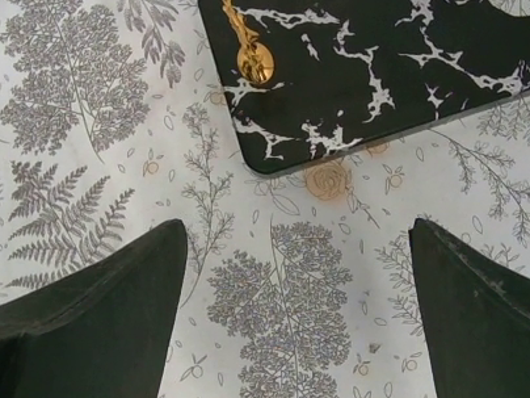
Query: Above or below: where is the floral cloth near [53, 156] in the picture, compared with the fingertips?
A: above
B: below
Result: A
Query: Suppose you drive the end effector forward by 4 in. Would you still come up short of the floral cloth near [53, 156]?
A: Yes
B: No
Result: A
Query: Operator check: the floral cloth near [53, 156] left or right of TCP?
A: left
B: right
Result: A
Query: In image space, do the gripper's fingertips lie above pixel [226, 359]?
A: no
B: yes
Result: B
